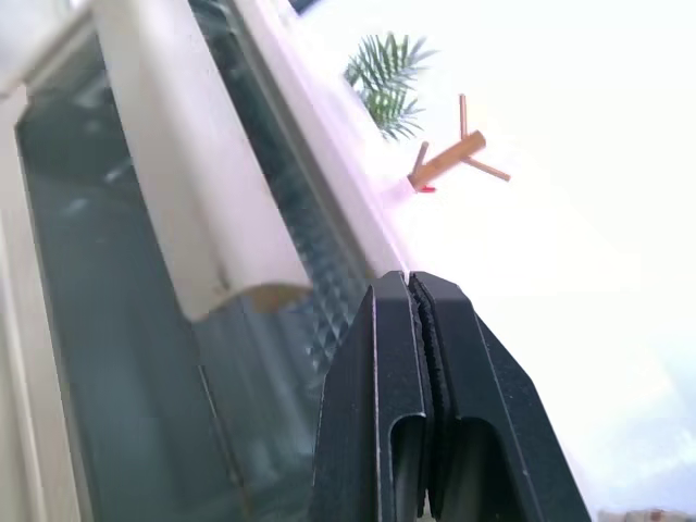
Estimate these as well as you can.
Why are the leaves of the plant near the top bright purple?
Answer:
The leaves aren't purple; they are green.
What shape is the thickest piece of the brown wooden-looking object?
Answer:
A short cylinder
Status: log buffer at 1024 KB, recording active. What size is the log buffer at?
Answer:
1024 KB
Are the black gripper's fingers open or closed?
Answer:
The gripper's fingers are closed together.
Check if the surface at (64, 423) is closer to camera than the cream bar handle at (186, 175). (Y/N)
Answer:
N
